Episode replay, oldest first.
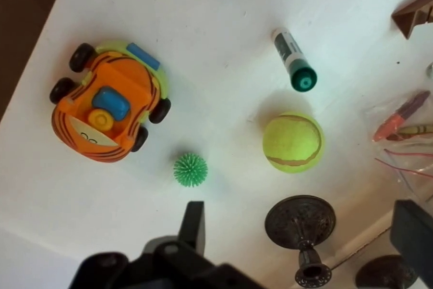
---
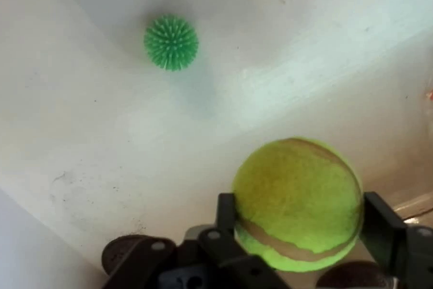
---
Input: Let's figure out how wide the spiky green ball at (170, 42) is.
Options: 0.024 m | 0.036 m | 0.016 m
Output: 0.036 m
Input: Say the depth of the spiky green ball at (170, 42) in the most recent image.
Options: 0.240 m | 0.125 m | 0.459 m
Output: 0.240 m
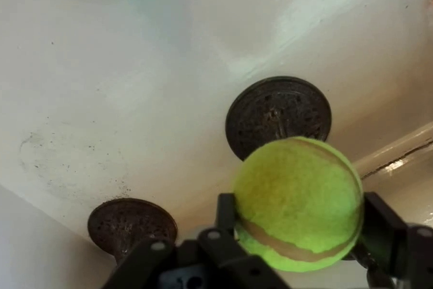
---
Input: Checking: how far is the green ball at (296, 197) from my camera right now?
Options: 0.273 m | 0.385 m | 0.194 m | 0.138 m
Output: 0.138 m
